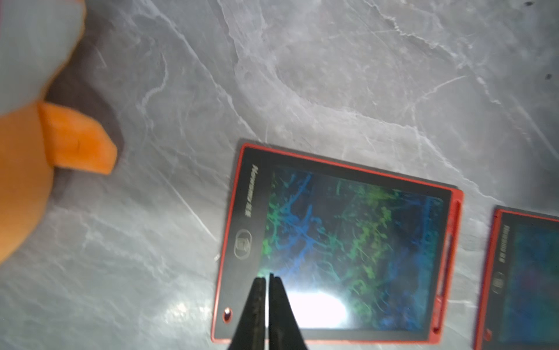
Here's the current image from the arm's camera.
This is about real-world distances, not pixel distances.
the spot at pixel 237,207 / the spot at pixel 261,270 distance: 5 centimetres.
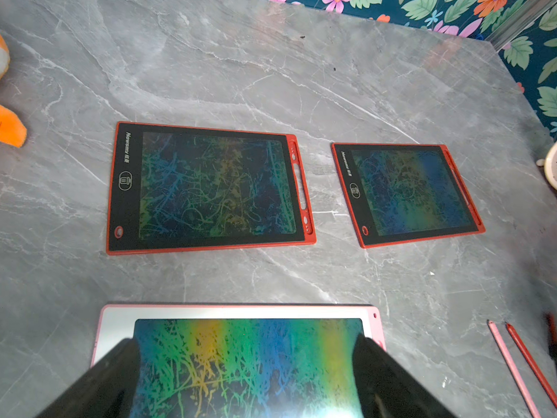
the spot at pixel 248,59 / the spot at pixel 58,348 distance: 39 centimetres.
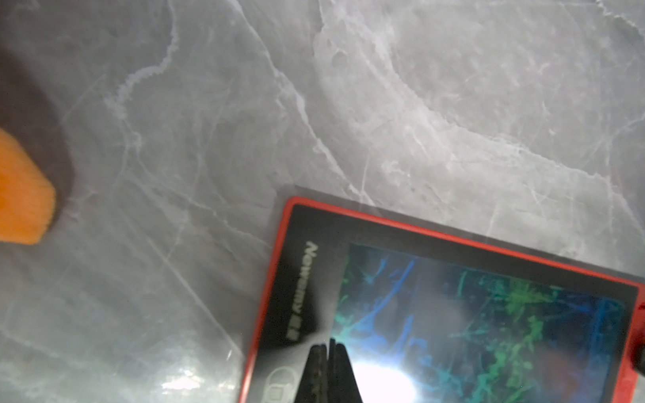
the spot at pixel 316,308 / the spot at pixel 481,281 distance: 8 centimetres.
